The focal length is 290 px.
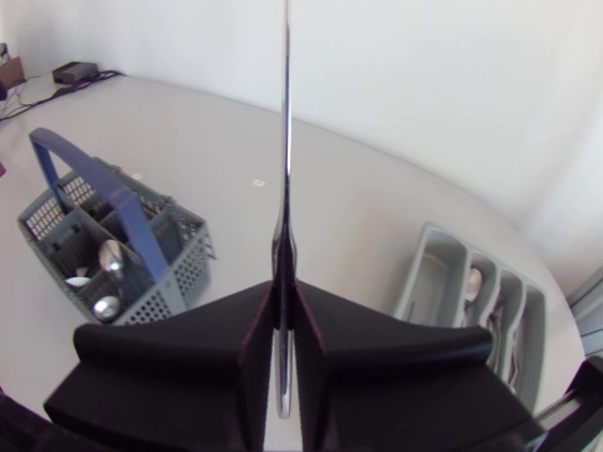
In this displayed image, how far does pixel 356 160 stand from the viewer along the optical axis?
0.609 metres

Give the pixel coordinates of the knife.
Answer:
(285, 126)

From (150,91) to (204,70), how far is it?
190mm

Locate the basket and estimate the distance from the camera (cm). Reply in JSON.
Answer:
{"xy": [112, 251], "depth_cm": 23.2}

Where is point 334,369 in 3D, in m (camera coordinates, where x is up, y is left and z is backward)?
(-0.023, -0.006, -0.042)

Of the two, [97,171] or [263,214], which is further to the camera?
[263,214]

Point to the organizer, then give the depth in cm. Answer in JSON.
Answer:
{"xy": [475, 301], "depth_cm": 39.0}

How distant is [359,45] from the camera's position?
1.699 feet

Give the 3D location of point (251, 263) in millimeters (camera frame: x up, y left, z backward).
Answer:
(-52, 69, -394)

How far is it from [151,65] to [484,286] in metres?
1.070

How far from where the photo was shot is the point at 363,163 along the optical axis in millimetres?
604

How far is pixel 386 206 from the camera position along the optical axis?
0.523 m

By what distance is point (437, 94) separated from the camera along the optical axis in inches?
20.55

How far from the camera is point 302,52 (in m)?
0.574

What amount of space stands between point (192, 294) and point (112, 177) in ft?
0.624

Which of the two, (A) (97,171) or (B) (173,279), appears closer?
(A) (97,171)

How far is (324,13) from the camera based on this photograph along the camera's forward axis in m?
0.491

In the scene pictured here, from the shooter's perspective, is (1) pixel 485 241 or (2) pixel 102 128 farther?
(2) pixel 102 128

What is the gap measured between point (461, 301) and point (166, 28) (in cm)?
96.9

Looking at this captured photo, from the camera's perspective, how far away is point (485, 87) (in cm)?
45.9
